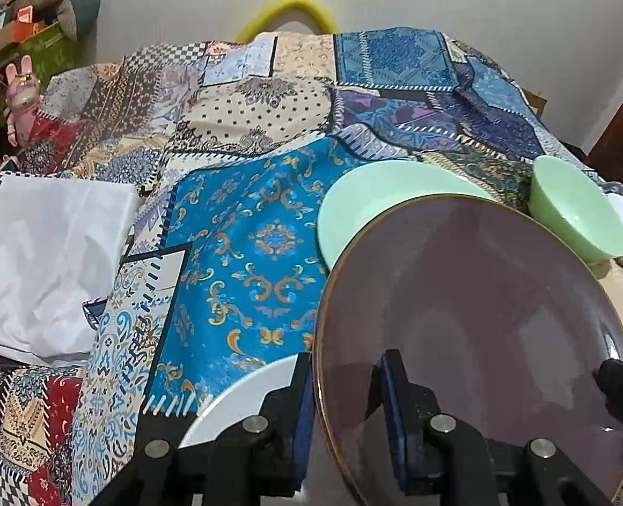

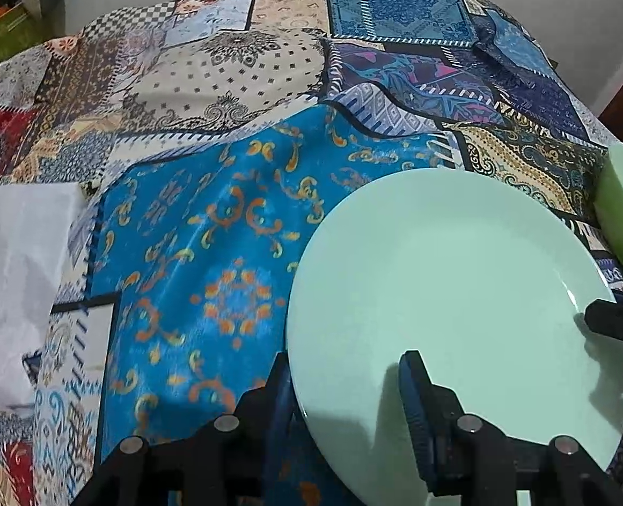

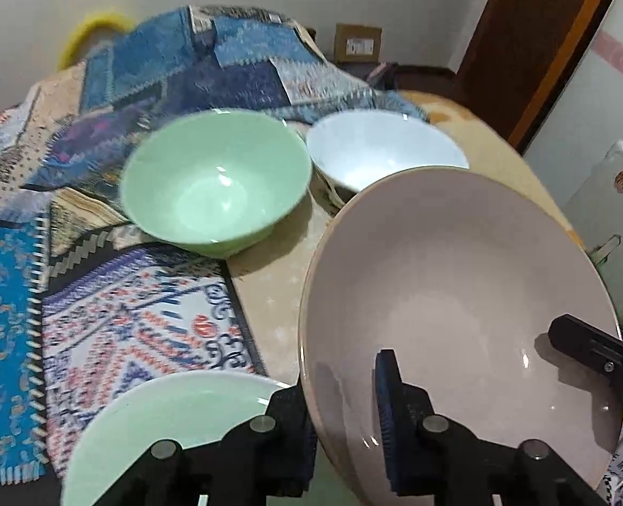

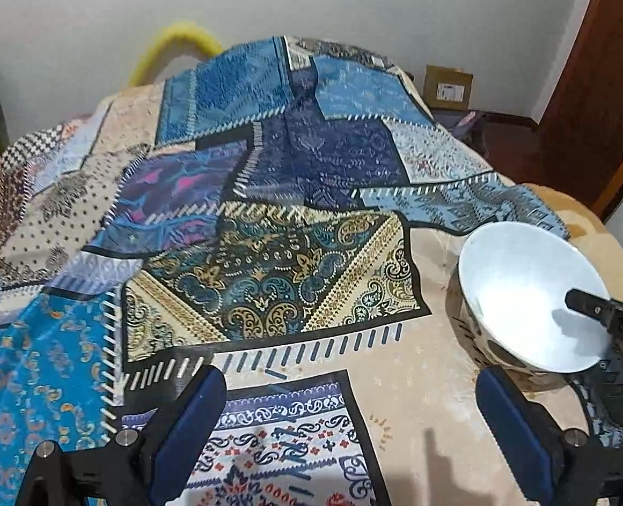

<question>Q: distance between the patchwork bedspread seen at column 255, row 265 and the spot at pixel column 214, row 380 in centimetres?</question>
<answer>14.6 cm</answer>
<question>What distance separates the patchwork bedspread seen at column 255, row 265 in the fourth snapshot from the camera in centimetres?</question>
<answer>24.5 cm</answer>
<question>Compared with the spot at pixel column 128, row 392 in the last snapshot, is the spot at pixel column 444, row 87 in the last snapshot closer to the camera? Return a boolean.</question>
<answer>false</answer>
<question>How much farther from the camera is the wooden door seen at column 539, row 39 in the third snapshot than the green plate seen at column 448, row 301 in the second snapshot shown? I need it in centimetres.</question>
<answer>110.0 cm</answer>
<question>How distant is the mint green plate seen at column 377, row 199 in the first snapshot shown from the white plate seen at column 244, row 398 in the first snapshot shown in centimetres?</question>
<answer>19.6 cm</answer>
